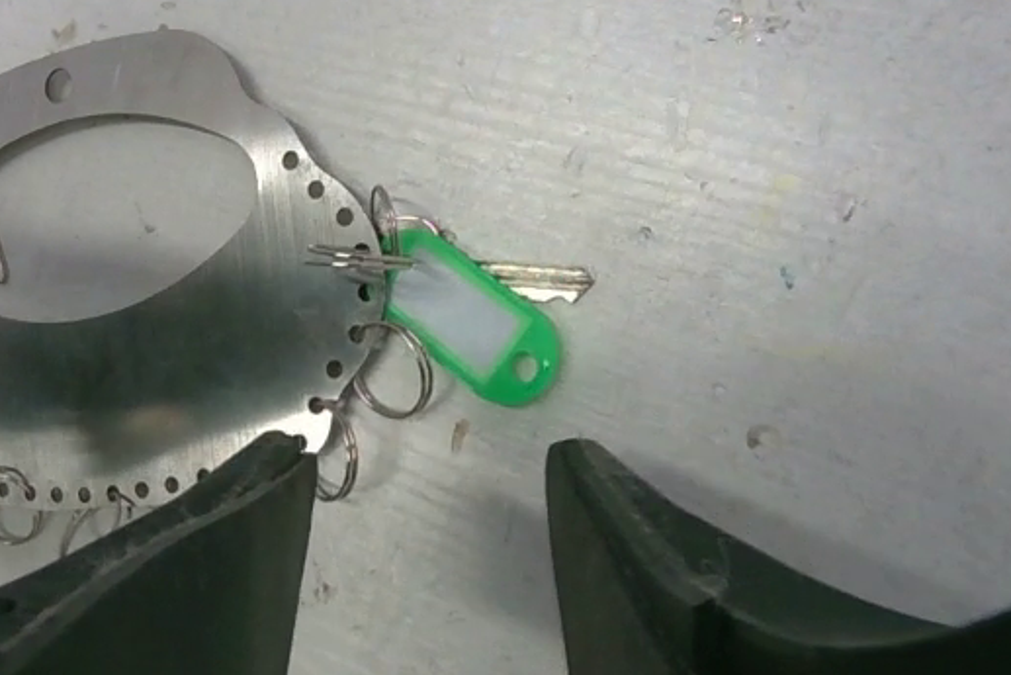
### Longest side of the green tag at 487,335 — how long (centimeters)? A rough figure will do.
4 cm

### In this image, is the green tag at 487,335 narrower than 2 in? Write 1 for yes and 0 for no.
1

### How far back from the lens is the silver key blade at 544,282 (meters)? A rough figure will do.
0.18 m

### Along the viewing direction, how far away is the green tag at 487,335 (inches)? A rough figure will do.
7 in

